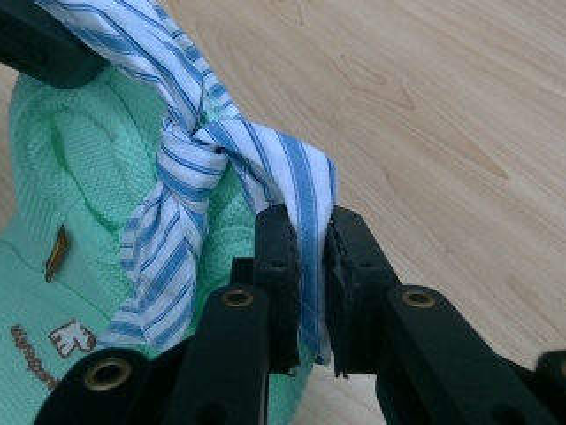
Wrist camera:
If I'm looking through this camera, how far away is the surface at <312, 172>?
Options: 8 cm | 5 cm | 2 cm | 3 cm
8 cm
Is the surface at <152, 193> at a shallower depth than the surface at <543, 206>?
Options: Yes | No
Yes
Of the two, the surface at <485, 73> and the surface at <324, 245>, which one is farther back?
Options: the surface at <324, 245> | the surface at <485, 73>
the surface at <485, 73>
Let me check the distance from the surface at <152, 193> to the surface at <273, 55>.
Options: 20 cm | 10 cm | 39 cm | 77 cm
20 cm
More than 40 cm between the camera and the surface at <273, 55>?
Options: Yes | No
No
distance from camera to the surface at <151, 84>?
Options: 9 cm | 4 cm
9 cm
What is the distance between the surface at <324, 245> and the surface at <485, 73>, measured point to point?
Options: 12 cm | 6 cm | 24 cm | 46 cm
24 cm
